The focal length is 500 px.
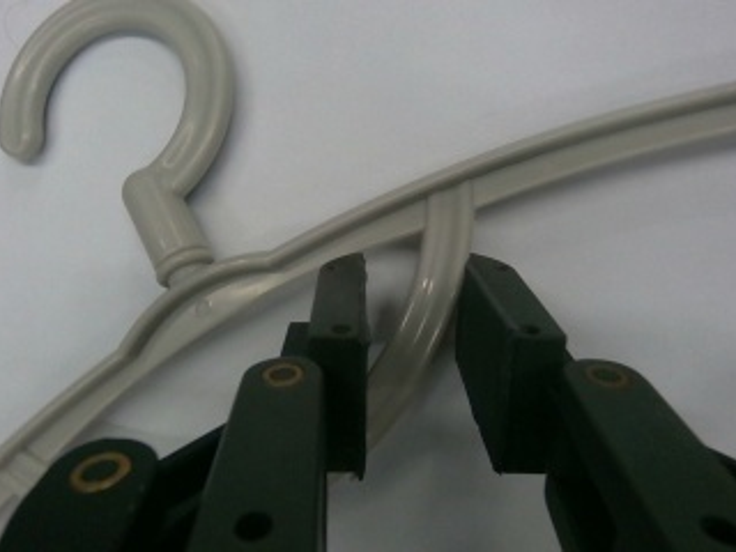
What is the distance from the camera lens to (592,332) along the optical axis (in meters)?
0.109

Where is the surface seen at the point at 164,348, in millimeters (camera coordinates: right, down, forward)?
(-39, 14, 96)

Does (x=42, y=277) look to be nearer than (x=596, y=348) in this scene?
No

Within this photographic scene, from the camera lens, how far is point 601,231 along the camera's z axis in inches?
4.31

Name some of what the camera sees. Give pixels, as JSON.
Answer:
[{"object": "pale grey plastic clothes hanger", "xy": [569, 139]}]

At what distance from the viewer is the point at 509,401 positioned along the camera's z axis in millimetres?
71

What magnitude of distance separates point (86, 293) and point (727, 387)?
0.495 feet

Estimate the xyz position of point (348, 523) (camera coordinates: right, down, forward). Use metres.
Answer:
(-0.004, 0.056, 0.113)

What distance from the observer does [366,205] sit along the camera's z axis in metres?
0.090

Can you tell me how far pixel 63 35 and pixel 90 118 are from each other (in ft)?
0.080

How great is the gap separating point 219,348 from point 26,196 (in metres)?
0.074

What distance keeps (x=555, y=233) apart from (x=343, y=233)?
50 mm

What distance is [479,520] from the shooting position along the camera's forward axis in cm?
11.0

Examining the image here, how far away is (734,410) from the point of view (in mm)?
104

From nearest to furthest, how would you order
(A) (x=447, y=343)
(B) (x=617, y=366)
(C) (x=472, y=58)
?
(B) (x=617, y=366), (A) (x=447, y=343), (C) (x=472, y=58)

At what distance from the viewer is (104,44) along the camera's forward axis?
5.15 inches

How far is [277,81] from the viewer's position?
123 mm

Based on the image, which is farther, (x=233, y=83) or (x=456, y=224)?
(x=233, y=83)
